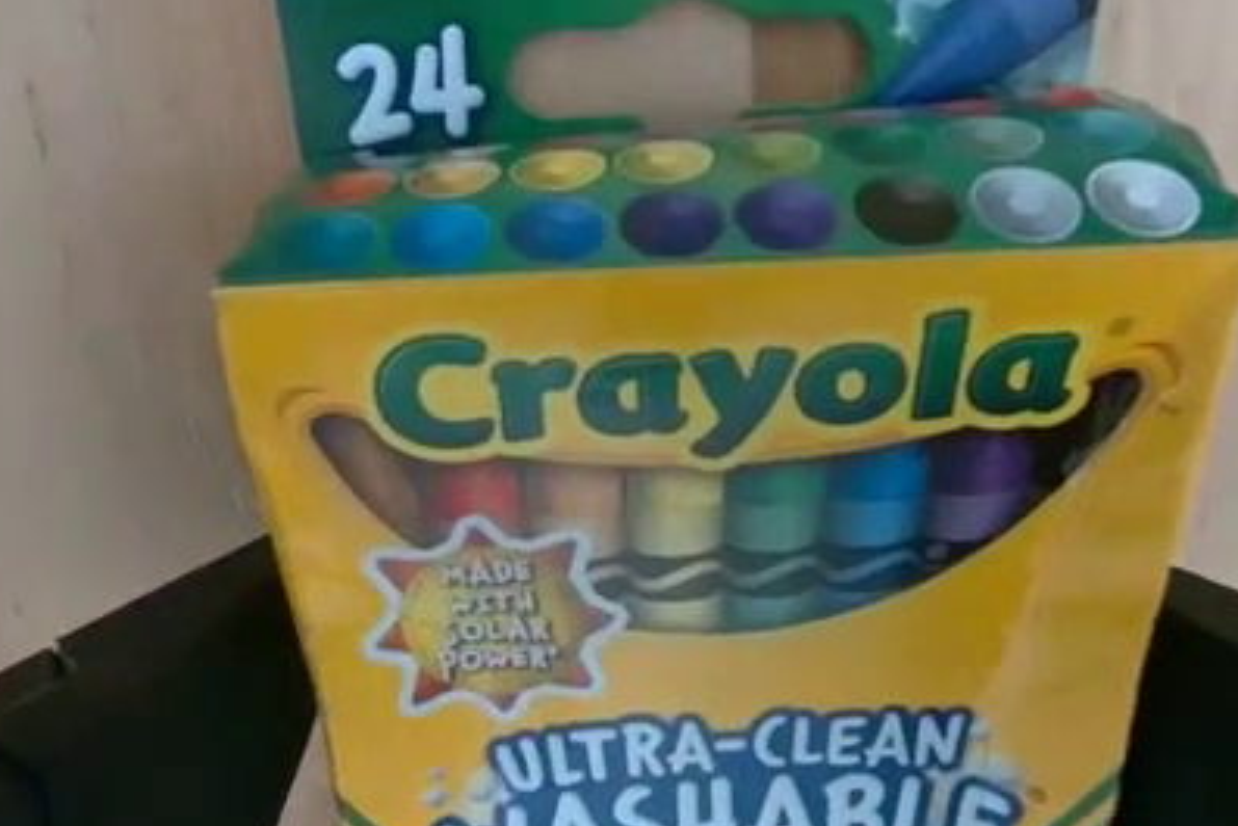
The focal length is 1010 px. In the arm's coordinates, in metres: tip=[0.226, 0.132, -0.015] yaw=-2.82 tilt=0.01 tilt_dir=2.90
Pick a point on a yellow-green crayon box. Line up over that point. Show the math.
Yellow-green crayon box: pixel (721, 409)
Where the gripper would land: (694, 557)
Offset right in the image ~ -0.003 m
Offset up in the image ~ 0.032 m
Image right, in the arm's axes = (cos(yaw), sin(yaw)) = (cos(-2.82), sin(-2.82)) = (-0.949, -0.316)
Image up, in the arm's axes = (-sin(yaw), cos(yaw)) = (0.316, -0.949)
Move = offset right * image right + offset up * image up = -0.003 * (-0.949, -0.316) + 0.032 * (0.316, -0.949) = (0.013, -0.029) m
New position = tip + move = (0.226, 0.132) + (0.013, -0.029) = (0.239, 0.103) m
Length of the move = sqrt(0.013**2 + (-0.029)**2) = 0.032 m
Lined up already (within 0.02 m)? 0.032 >= 0.02, so no
